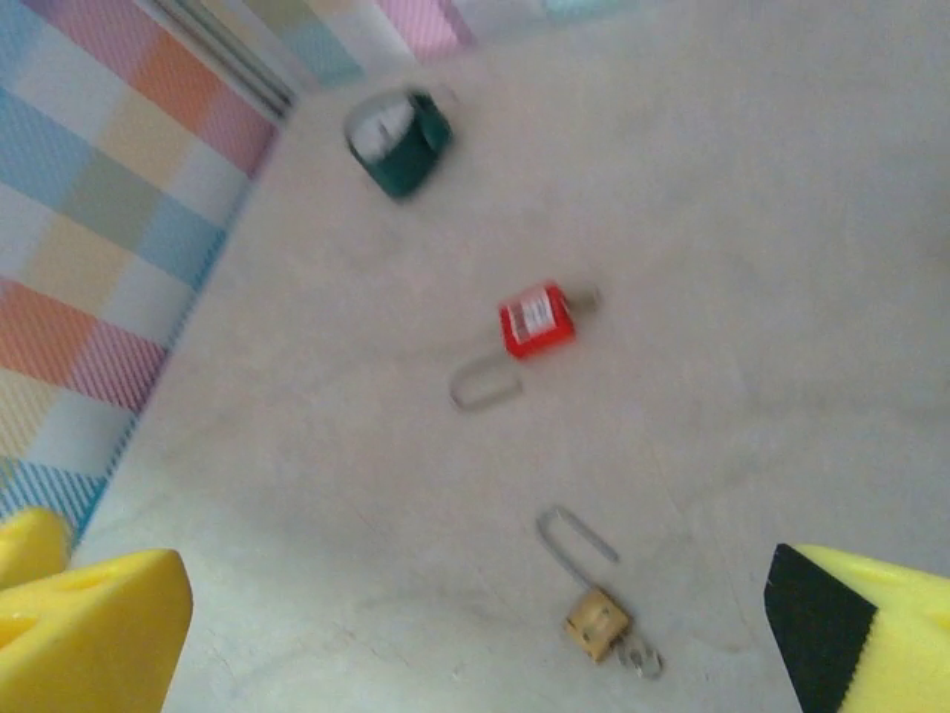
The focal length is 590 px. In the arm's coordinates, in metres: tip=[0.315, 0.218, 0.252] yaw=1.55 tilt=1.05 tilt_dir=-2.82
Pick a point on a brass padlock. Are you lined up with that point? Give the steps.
Brass padlock: at (598, 623)
Going straight down, the gripper lands at: (741, 639)
Gap right in the picture ≈ -0.067 m
Gap up in the picture ≈ 0.011 m
Picture right, in the arm's axes = (cos(yaw), sin(yaw)) = (cos(1.55), sin(1.55)) = (0.021, 1.000)
Picture up, in the arm's axes = (-sin(yaw), cos(yaw)) = (-1.000, 0.021)
Move = gap right · picture right + gap up · picture up = -0.067 · (0.021, 1.000) + 0.011 · (-1.000, 0.021) = (-0.012, -0.067) m
New position = tip + move = (0.315, 0.218) + (-0.012, -0.067) = (0.303, 0.151) m
Length of the move = √((-0.012)² + (-0.067)²) = 0.068 m
Lined up (within 0.02 m)? 0.068 ≥ 0.02, so no
